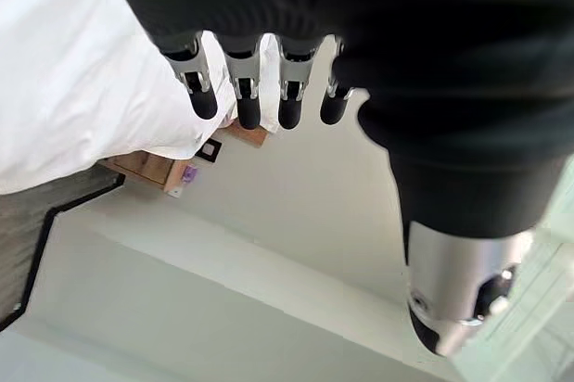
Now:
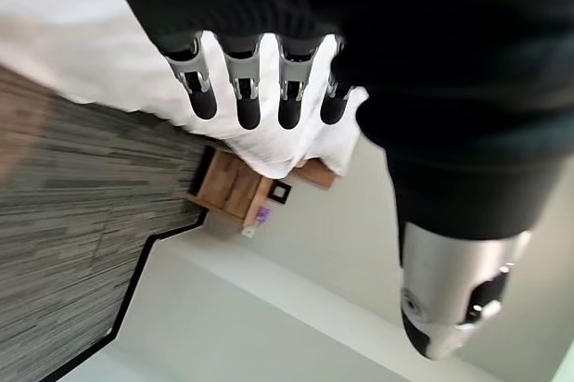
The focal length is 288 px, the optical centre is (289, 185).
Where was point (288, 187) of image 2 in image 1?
[218, 144]
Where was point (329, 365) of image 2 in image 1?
[253, 324]
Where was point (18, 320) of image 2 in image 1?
out of view
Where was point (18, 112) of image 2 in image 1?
out of view
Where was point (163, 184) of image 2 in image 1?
hidden
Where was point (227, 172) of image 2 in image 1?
hidden
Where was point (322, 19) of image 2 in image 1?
on the gripper
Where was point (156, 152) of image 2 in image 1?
hidden
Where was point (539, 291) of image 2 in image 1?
hidden
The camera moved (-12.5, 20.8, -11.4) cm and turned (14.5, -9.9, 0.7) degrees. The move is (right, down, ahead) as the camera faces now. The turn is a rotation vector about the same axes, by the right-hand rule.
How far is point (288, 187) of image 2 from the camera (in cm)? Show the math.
Same point in image 1: (218, 144)
Lens distortion: small
Without the rotation = (218, 144) rotated by (-14.5, 9.9, -0.7) degrees = (269, 218)
Shift in y = 218 - 187 = 31 px
Pixels from centre = 218 - 185 = 33 px
Depth = (focal length * move down - pixels from centre * move ahead) / shift = (288 * 20.8 - 33 * (-11.4)) / 31 = (5990.4 - (-376.2)) / 31 = 6366.6 / 31 = 205.4 cm
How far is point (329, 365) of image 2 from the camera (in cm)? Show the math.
Same point in image 1: (253, 324)
Lens distortion: small
Without the rotation = (253, 324) rotated by (-14.5, 9.9, -0.7) degrees = (304, 428)
Shift in y = 428 - 365 = 63 px
Pixels from centre = 428 - 185 = 243 px
Depth = (focal length * move down - pixels from centre * move ahead) / shift = (288 * 20.8 - 243 * (-11.4)) / 63 = (5990.4 - (-2770.2)) / 63 = 8760.6 / 63 = 139.1 cm
